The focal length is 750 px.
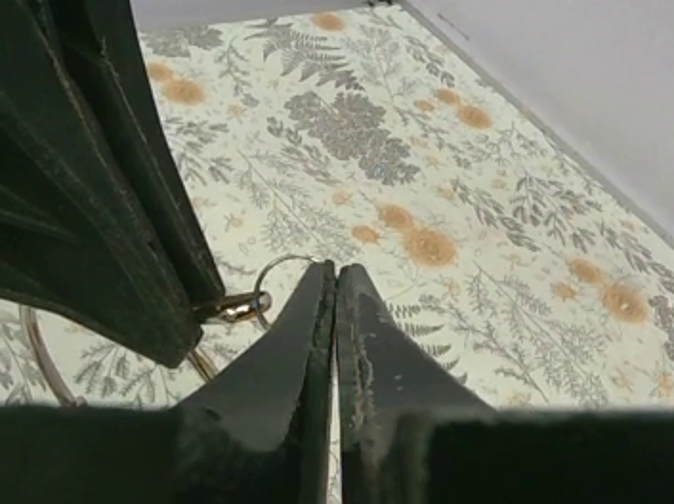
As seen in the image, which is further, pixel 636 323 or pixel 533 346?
pixel 636 323

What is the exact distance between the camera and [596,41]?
2.432 feet

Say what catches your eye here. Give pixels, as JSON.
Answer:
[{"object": "thin silver keyring", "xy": [46, 363]}]

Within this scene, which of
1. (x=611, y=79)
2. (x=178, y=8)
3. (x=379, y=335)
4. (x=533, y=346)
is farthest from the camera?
(x=178, y=8)

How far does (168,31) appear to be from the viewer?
775 millimetres

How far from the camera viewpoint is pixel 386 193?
66.6 cm

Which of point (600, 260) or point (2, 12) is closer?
point (2, 12)

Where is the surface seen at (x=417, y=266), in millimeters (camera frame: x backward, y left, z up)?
(-611, -65, -11)

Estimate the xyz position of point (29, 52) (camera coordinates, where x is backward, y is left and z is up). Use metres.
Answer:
(-0.120, 0.050, 0.033)

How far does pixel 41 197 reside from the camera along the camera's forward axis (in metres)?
0.141

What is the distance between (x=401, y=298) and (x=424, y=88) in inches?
12.32

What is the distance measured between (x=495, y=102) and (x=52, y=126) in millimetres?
740

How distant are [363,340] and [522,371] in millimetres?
480

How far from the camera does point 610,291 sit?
25.18 inches

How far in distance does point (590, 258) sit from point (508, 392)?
0.185m

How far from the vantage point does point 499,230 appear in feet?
2.183

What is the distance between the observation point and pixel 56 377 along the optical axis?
47.1 cm

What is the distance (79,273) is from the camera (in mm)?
153
